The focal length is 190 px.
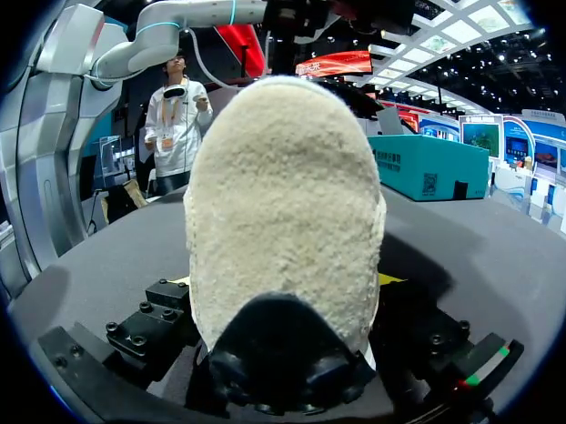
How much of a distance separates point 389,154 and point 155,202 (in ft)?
2.007

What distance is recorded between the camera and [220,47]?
2.884 m

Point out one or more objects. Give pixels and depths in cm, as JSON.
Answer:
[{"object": "shoe", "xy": [282, 221], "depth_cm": 5.4}]

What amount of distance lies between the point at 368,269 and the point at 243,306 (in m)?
0.041

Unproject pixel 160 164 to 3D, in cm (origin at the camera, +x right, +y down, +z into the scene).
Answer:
(-88.5, -33.2, 115.9)

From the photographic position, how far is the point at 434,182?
31.7cm

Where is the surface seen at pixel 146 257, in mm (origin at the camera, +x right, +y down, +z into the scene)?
(-162, 57, 184)

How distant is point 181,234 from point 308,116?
25.2 centimetres

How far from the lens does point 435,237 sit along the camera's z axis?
0.195 meters

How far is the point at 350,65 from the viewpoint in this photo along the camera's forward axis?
13.591 feet

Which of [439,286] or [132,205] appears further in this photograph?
[132,205]

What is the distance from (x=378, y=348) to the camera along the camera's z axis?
0.202ft

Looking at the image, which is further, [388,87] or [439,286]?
[388,87]

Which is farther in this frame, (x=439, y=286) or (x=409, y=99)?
(x=409, y=99)

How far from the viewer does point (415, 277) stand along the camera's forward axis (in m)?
0.138

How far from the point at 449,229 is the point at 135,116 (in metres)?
4.325

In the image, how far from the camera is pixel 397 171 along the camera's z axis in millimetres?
406

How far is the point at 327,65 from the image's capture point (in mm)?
4289
